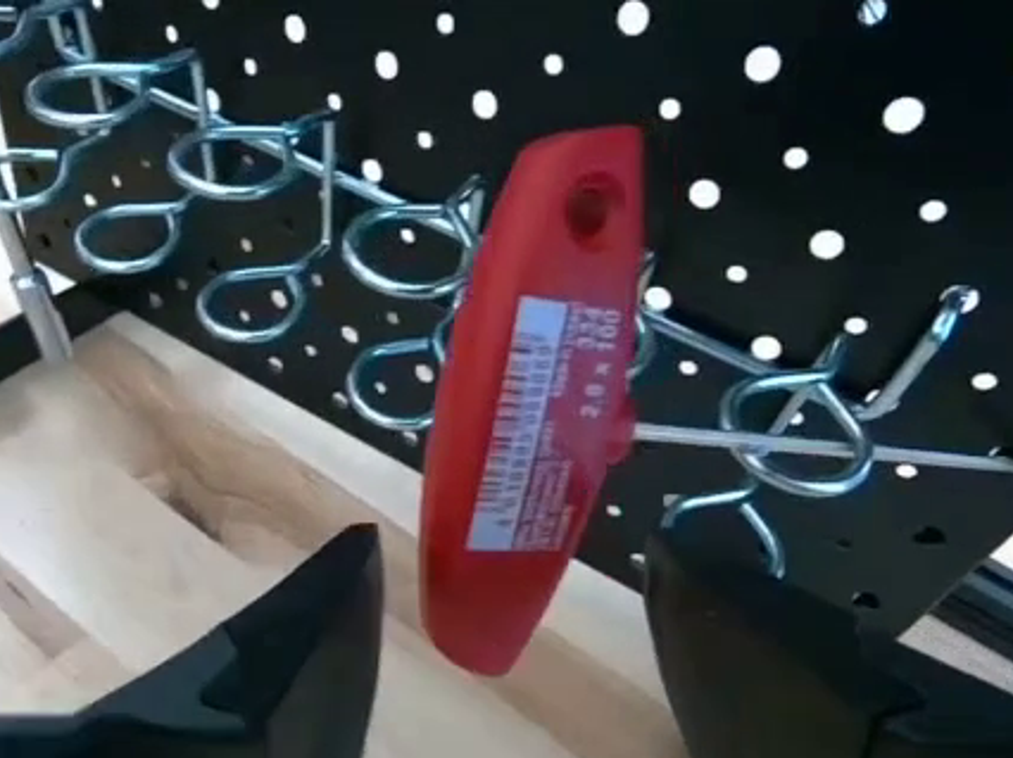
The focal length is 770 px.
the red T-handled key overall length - 75 mm.
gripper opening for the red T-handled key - 25 mm.
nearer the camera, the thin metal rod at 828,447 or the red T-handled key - The red T-handled key.
